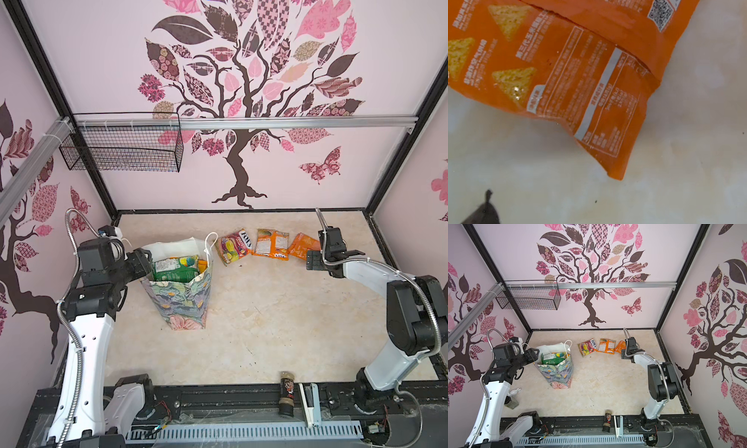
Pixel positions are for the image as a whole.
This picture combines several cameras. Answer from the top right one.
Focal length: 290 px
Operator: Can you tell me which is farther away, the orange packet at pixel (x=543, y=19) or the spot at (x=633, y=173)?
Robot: spot at (x=633, y=173)
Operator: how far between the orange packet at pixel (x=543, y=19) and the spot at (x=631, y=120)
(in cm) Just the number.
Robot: 6.7
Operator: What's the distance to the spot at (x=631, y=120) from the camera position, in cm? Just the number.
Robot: 15.4
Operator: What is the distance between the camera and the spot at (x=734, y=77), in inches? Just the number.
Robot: 6.7
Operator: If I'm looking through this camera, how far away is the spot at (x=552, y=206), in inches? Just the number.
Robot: 6.7
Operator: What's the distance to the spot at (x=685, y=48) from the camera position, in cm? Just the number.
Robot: 17.0
